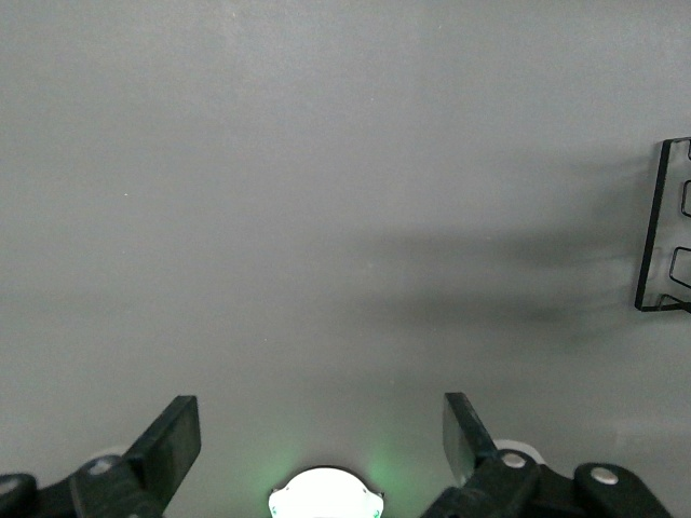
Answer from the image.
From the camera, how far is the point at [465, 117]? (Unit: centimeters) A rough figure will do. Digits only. 49
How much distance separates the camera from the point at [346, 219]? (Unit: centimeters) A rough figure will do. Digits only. 53
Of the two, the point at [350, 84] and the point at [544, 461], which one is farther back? point at [544, 461]
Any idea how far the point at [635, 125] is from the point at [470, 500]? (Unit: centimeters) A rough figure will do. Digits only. 56
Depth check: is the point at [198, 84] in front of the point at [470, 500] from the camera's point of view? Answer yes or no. No.
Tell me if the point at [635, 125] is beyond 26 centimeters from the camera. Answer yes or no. Yes.
